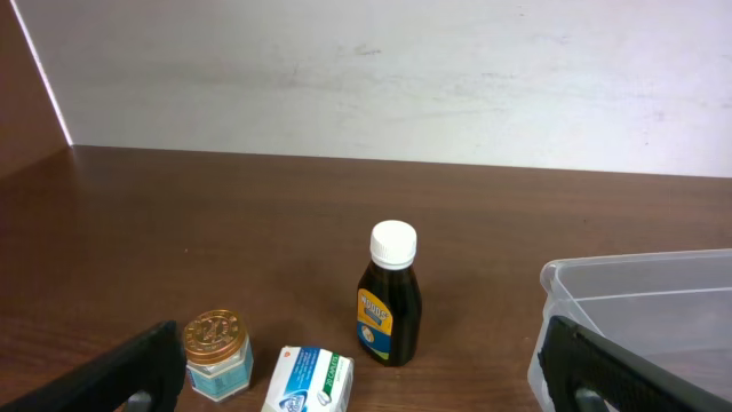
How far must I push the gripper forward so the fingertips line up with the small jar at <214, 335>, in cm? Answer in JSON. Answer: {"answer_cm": 10.9}
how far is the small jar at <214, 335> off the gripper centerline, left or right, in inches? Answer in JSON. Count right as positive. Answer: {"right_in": -3.9}
